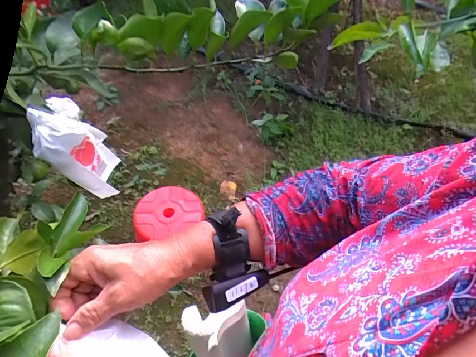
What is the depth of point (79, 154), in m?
0.45
